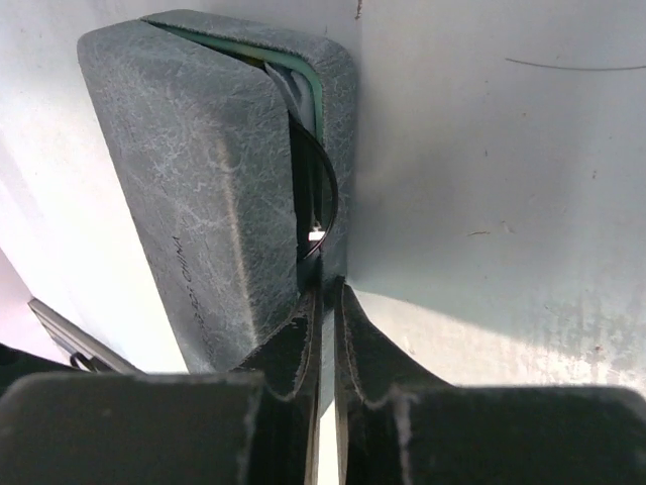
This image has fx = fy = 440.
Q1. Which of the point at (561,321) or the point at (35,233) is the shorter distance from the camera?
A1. the point at (561,321)

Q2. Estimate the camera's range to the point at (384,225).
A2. 0.130m

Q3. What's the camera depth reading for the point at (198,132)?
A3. 0.094m

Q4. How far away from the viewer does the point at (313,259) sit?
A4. 0.128m

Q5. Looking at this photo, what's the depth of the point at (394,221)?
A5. 0.126m

